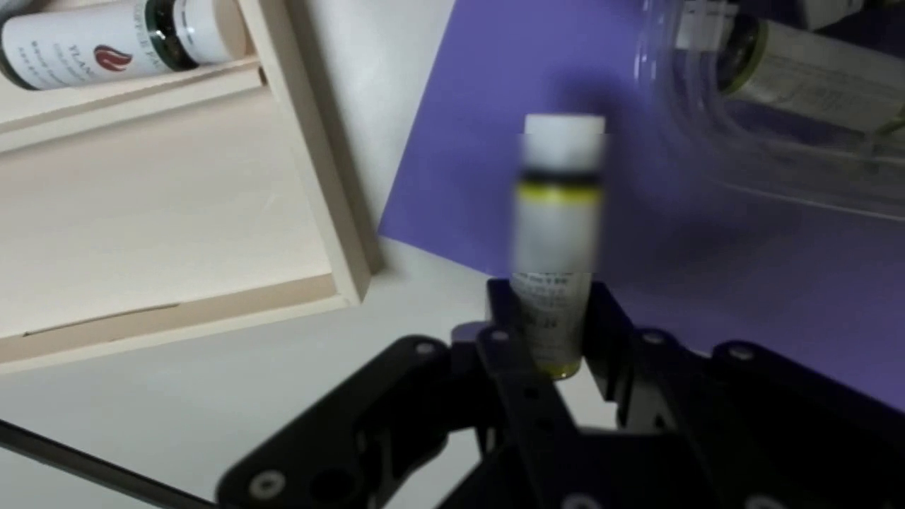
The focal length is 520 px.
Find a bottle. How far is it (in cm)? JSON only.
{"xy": [557, 189], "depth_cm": 14.3}
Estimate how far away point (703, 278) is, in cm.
22.1
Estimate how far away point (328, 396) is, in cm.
10.2
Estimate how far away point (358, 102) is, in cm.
19.5
